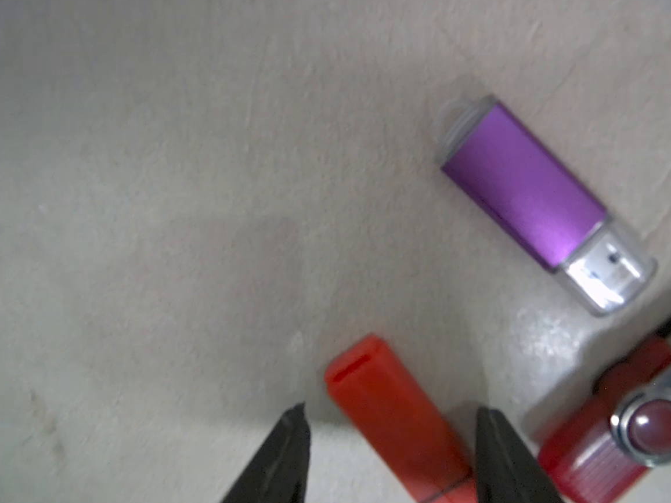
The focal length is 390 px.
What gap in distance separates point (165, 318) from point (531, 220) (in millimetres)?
89

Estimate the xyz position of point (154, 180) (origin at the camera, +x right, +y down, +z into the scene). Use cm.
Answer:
(-4.0, -1.6, 9.6)

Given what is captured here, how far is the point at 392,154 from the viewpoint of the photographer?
3.18 inches

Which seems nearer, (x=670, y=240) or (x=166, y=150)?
(x=670, y=240)

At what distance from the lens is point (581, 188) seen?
7.0cm

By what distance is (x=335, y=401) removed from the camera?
0.09 metres

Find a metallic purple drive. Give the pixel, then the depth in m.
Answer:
(525, 184), 0.071 m

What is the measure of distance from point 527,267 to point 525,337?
1.6 centimetres

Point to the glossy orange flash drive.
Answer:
[399,437]

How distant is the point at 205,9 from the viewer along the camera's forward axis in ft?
0.27

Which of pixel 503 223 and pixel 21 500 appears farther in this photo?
pixel 21 500

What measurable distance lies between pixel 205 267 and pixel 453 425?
69 millimetres

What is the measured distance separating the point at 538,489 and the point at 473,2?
0.09 metres

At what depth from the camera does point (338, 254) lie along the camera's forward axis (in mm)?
90

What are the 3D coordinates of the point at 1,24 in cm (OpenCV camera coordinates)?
(-7.2, -4.7, 9.4)

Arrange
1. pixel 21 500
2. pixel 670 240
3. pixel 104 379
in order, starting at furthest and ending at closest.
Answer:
pixel 21 500
pixel 104 379
pixel 670 240

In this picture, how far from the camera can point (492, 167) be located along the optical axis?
0.07m

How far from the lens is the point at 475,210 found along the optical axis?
8.0 centimetres

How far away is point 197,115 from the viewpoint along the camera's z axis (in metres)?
0.09
